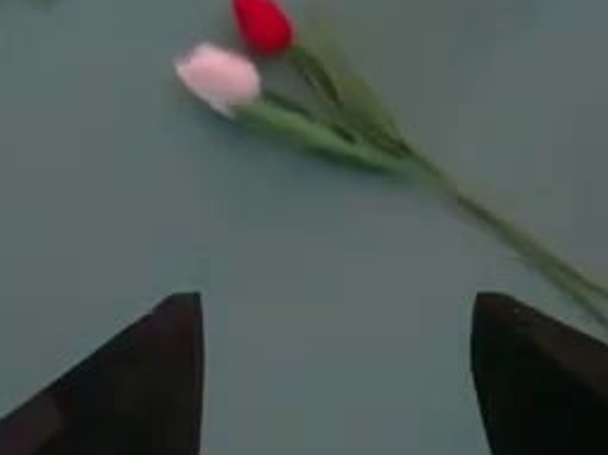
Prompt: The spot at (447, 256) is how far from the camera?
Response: Around 46.0 centimetres

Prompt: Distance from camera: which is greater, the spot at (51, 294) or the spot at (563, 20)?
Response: The spot at (563, 20)

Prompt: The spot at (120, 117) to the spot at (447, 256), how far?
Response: Around 20.5 centimetres

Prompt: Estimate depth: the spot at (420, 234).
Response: Around 46.0 centimetres

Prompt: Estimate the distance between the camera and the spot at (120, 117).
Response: Around 43.0 centimetres

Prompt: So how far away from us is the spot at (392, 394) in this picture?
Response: Around 41.0 centimetres

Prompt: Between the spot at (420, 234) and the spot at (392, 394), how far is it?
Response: Around 10.0 centimetres

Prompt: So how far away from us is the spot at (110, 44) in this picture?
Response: Around 45.0 centimetres

